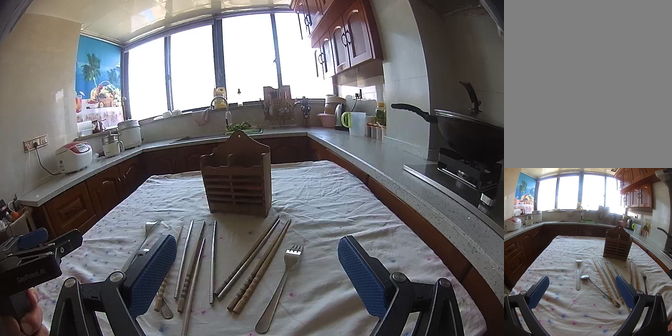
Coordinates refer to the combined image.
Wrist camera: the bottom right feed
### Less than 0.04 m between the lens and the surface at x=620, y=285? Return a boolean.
False

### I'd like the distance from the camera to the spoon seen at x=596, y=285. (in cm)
26 cm.

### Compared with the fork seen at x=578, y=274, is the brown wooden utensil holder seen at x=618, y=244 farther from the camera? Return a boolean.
True

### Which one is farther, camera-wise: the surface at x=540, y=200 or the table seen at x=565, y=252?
The surface at x=540, y=200.

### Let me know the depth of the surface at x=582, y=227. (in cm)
141 cm.

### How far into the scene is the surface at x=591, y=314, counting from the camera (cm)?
16 cm.

